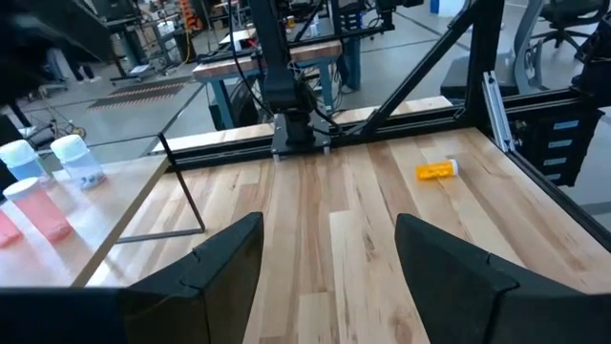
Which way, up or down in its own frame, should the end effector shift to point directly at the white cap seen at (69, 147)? Down
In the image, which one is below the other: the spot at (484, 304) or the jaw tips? The spot at (484, 304)
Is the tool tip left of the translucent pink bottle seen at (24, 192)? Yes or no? No
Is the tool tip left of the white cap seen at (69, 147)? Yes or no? No
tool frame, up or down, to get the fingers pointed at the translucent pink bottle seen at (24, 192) Down
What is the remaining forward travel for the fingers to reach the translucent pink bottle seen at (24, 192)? 15.4 cm
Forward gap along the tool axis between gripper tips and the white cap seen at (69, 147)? 24.7 cm
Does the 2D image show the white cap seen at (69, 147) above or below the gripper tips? Above
